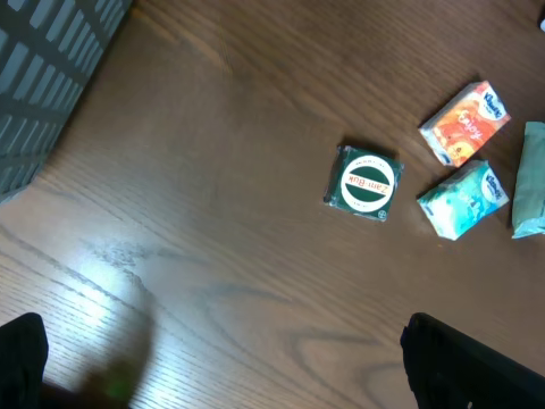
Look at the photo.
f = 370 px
> Along the approach axis, how far is the grey basket @ column 8, row 52 ahead of the jaws? Use inches.
4.4 inches
> Which side would I find the grey basket @ column 8, row 52 on relative to my fingers, left or right?
left
> I want to point straight at the grey basket @ column 8, row 52. In my camera view, up or down?
up
